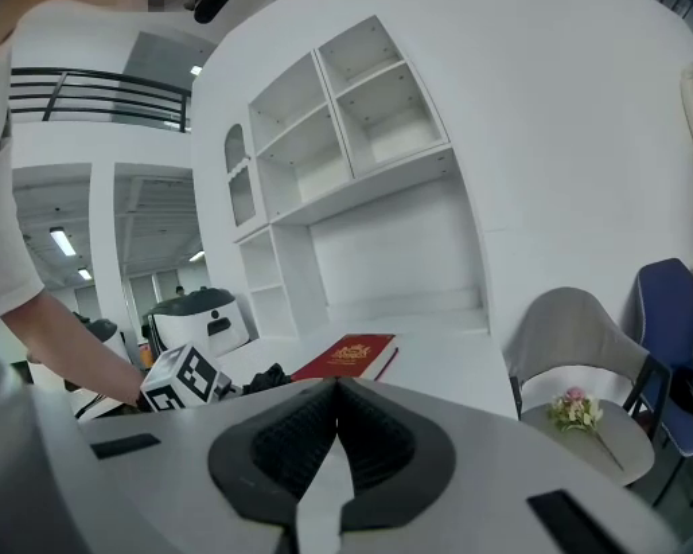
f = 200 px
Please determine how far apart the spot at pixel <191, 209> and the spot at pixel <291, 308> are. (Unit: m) Close to 3.190 m.
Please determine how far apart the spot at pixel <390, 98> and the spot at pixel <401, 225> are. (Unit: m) Close to 0.489 m.
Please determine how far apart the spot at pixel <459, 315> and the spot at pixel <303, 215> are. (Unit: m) Close to 0.713 m.
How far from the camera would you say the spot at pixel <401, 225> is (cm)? Depth: 79.0 cm.
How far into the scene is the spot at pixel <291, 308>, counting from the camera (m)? 0.832 m, roughly.
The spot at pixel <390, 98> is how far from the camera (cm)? It's about 59.6 cm away.
